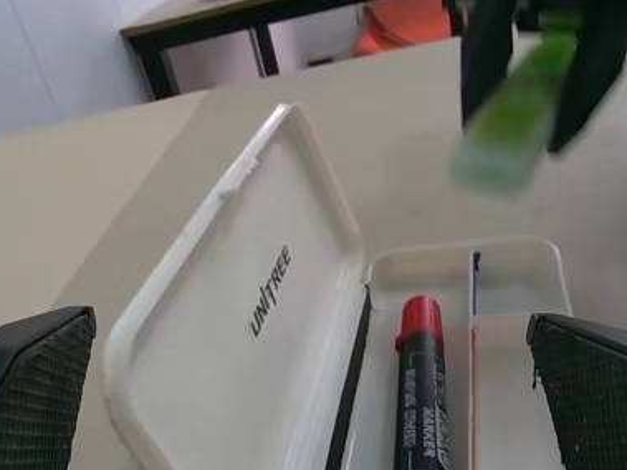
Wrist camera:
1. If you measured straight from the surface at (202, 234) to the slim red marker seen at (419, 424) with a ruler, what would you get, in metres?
0.097 m.
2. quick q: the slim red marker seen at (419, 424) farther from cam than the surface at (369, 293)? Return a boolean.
False
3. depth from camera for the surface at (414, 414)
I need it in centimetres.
22.4 cm.
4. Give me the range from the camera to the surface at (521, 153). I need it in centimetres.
23.4 cm.
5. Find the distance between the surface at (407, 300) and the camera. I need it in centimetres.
30.5 cm.
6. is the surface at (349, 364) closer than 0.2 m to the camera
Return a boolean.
False
